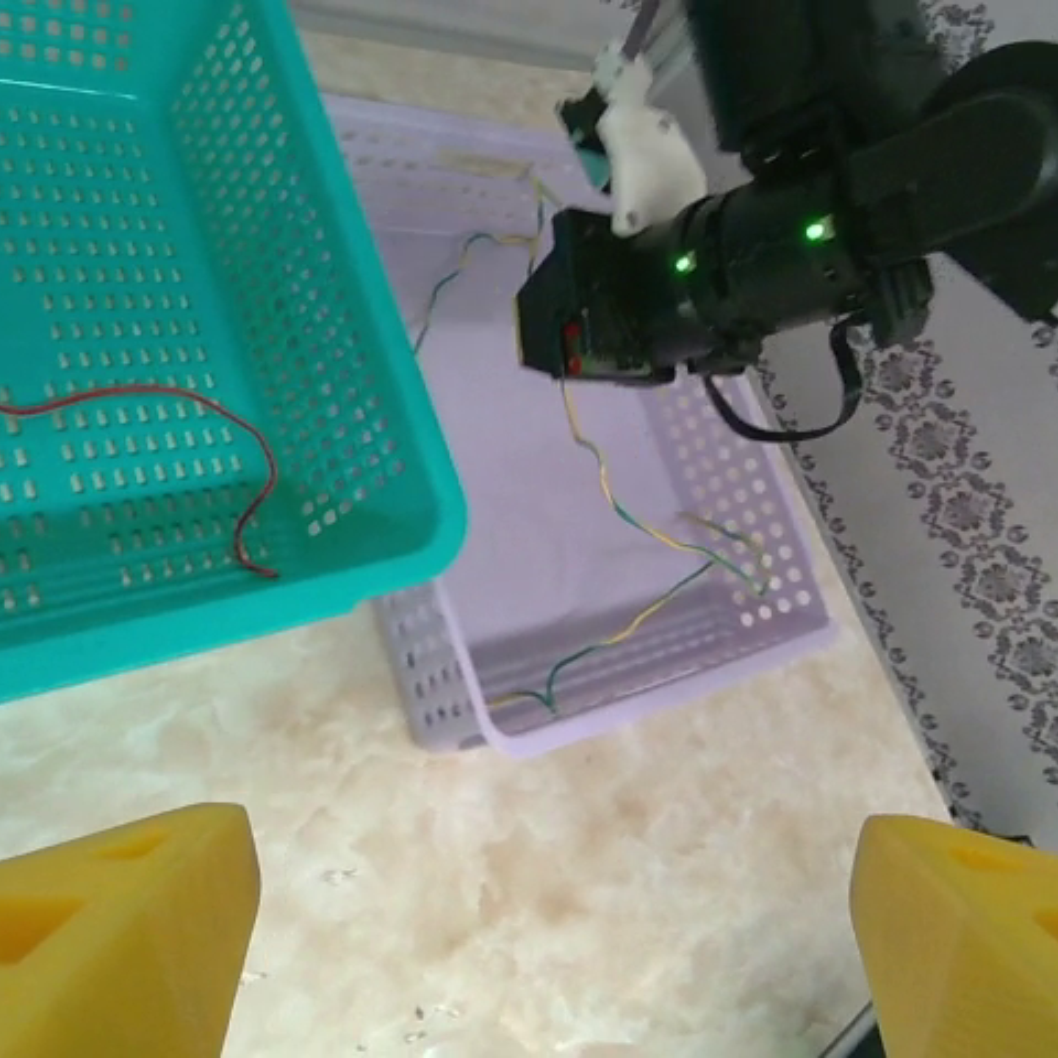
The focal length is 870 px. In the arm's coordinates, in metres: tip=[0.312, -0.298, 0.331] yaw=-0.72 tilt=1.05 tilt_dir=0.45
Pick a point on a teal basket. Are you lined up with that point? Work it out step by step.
Teal basket: at (146, 651)
Going straight down, the gripper lands at: (85, 934)
Offset right in the image ≈ -0.016 m (measured parallel to the ground, though from here the point appears right of the landing spot)
Offset up in the image ≈ 0.080 m
Image right, in the arm's axes = (cos(yaw), sin(yaw)) = (cos(-0.72), sin(-0.72)) = (0.752, -0.659)
Image up, in the arm's axes = (-sin(yaw), cos(yaw)) = (0.659, 0.752)
Move = offset right * image right + offset up * image up = -0.016 * (0.752, -0.659) + 0.080 * (0.659, 0.752) = (0.041, 0.071) m
Target = tip + move = (0.312, -0.298) + (0.041, 0.071) = (0.353, -0.227) m
Distance to move = sqrt(0.041^2 + 0.071^2) = 0.082 m
Lined up (within 0.02 m)? 0.082 >= 0.02, so no
